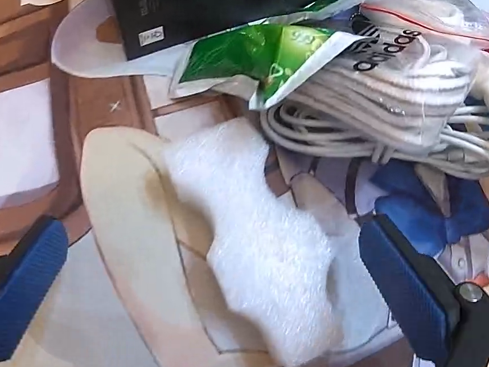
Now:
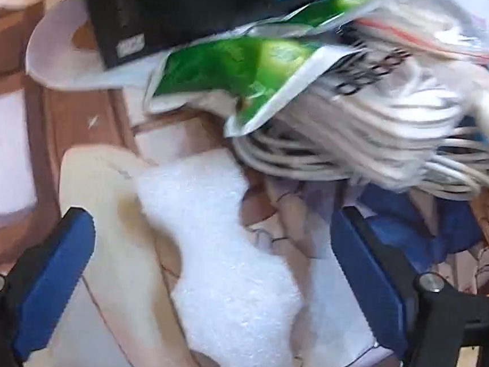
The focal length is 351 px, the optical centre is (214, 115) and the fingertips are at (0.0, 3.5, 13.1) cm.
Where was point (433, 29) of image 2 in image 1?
[438, 14]
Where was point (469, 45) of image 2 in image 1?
[473, 28]
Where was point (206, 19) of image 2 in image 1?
[224, 12]
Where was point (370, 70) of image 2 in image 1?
[383, 50]
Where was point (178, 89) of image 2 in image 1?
[203, 75]
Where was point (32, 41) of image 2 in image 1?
[58, 35]
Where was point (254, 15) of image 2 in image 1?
[269, 8]
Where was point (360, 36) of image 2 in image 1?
[371, 23]
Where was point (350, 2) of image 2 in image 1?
out of view
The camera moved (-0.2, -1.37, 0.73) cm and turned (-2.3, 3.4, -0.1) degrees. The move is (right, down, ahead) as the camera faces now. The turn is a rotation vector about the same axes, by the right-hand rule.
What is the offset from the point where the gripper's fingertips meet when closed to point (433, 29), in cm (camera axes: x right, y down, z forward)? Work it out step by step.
Same point in image 1: (438, 14)
Lens distortion: too large to triangulate
Depth ≈ 12.4 cm
Right of the camera ≈ 9.3 cm
Down from the camera ≈ -3.7 cm
From the fingertips = (right, down, depth) − fingertips = (9.3, -3.7, 12.4) − (0.0, 3.5, 13.1) = (9.3, -7.2, -0.7) cm
Between the fingers? no
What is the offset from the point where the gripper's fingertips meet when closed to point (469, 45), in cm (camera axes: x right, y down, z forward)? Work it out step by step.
Same point in image 1: (473, 28)
Lens distortion: too large to triangulate
Depth ≈ 12.2 cm
Right of the camera ≈ 11.3 cm
Down from the camera ≈ -3.1 cm
From the fingertips = (right, down, depth) − fingertips = (11.3, -3.1, 12.2) − (0.0, 3.5, 13.1) = (11.3, -6.6, -0.9) cm
Between the fingers? no
